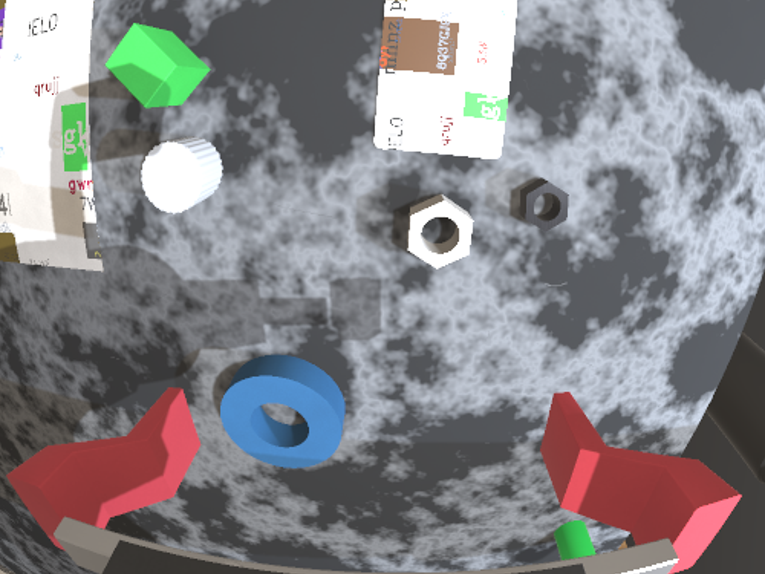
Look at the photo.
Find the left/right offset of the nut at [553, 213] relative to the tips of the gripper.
7.6 cm to the right

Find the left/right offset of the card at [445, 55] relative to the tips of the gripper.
2.8 cm to the right

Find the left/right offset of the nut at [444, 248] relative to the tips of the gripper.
2.8 cm to the right

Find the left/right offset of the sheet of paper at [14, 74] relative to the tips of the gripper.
20.2 cm to the left

